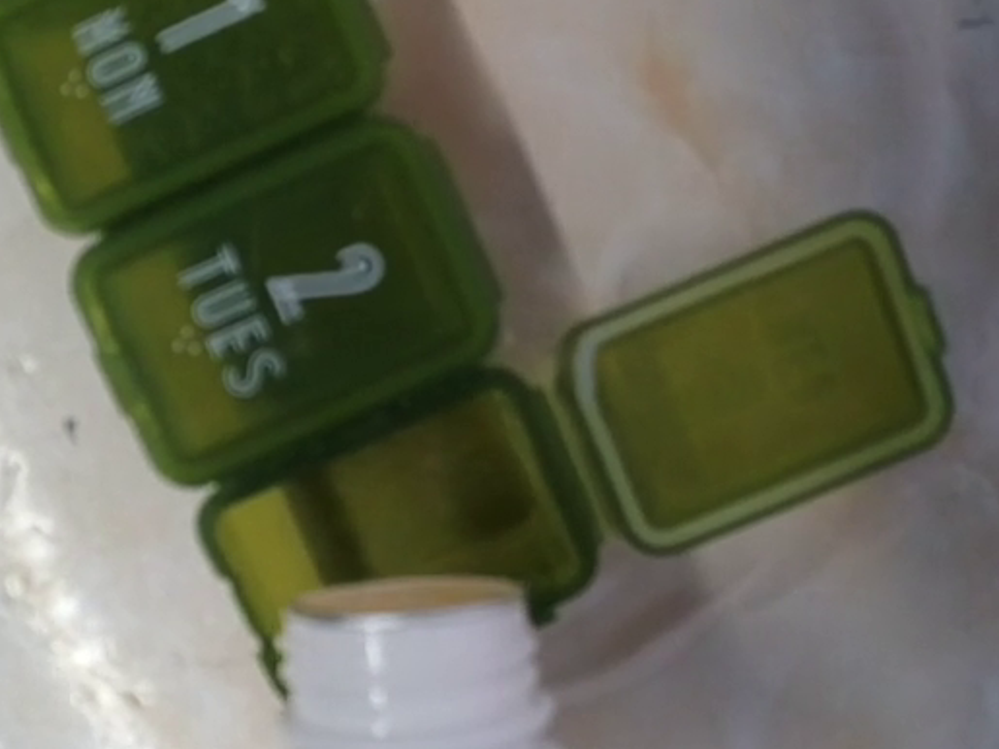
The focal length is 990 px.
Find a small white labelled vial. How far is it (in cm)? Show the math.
Location: (414, 678)
Edges: (286, 676), (538, 676)
Apparent size = 538 - 286 = 252 px
Real size ≈ 2.2 cm
Depth = focal length * real size / apparent size = 990 * 2.2 / 252 = 8.6 cm
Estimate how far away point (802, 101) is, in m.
0.13
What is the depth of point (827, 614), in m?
0.13
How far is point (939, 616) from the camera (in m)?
0.13
